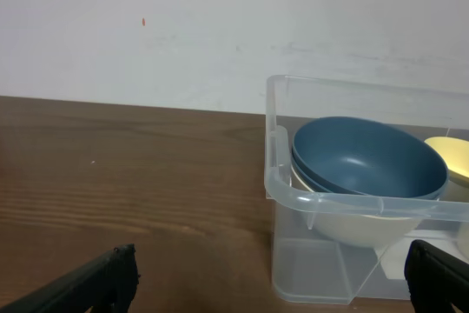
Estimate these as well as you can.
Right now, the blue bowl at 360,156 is 31.0 centimeters from the gripper tips.
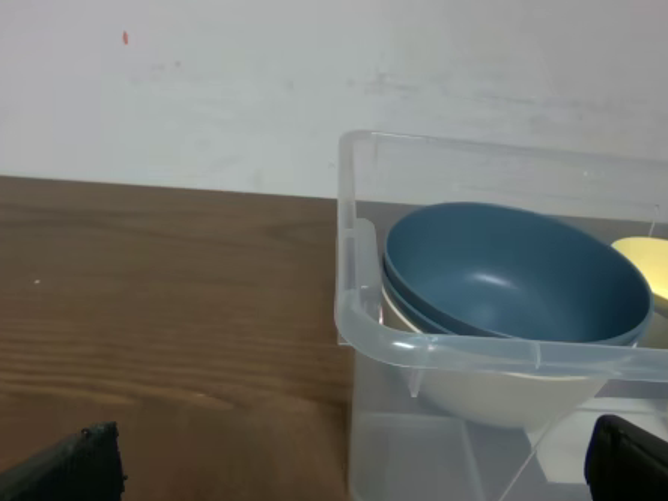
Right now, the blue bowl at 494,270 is 30.9 centimeters from the gripper tips.
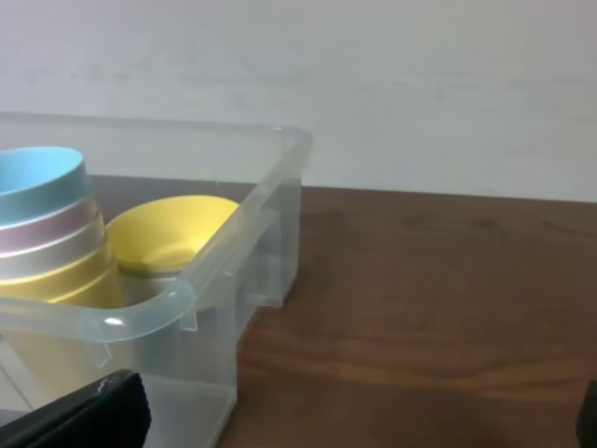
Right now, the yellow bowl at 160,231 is 34.4 centimeters from the gripper tips.
